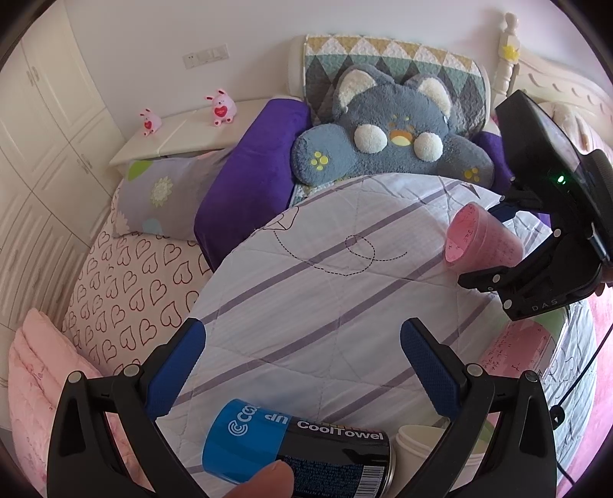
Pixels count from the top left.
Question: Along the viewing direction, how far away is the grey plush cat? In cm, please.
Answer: Somewhere near 60.3 centimetres.

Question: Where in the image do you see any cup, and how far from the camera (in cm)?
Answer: (x=479, y=241), 15.1 centimetres

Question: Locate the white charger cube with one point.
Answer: No white charger cube in view, so I can't say.

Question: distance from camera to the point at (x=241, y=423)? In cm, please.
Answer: About 11.1 centimetres.

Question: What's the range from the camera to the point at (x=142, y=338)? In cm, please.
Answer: Maybe 63.3 centimetres.

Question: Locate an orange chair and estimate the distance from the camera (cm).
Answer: I can't answer that: there isn't an orange chair in the photo.

